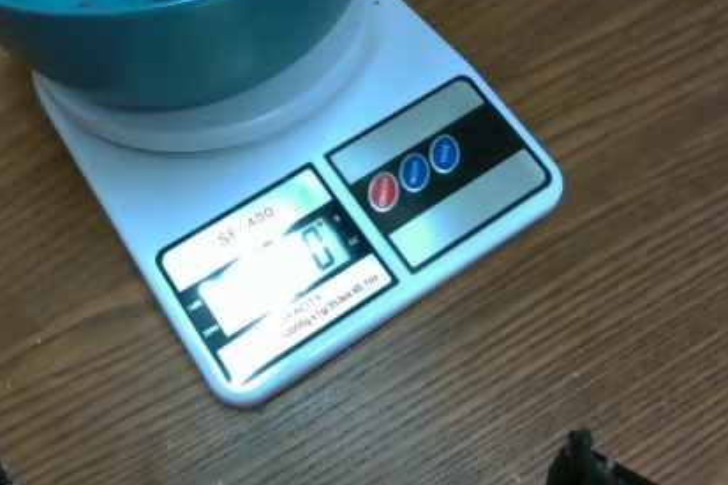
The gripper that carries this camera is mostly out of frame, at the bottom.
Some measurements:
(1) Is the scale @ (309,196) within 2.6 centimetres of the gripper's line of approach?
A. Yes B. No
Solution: A
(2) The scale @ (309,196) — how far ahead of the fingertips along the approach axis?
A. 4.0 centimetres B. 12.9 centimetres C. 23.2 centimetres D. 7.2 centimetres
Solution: B
